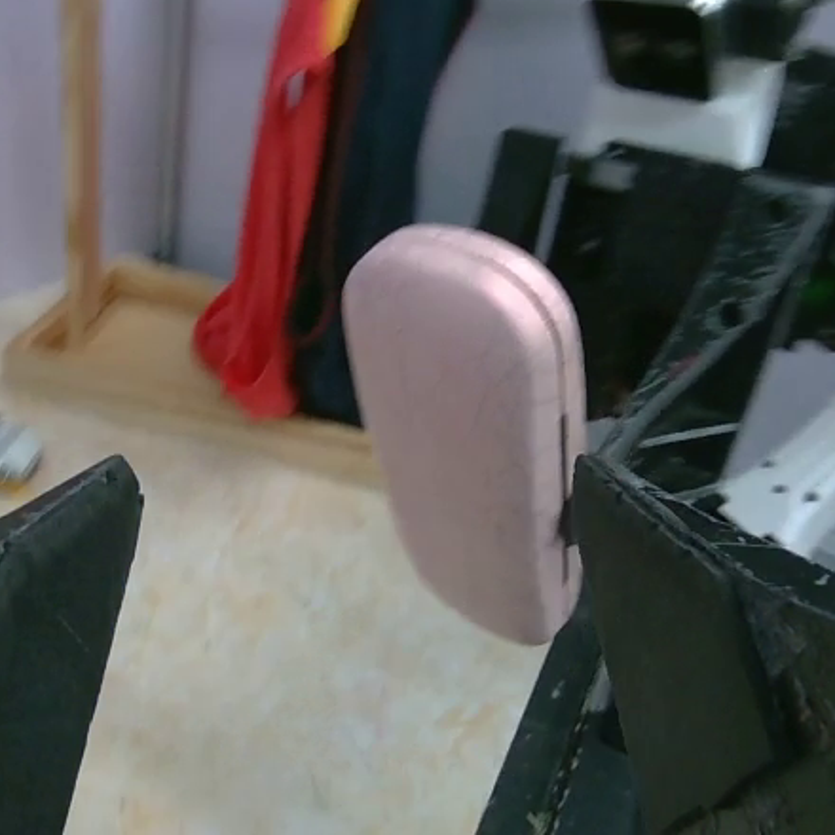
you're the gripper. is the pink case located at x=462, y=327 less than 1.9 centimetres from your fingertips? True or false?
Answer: False.
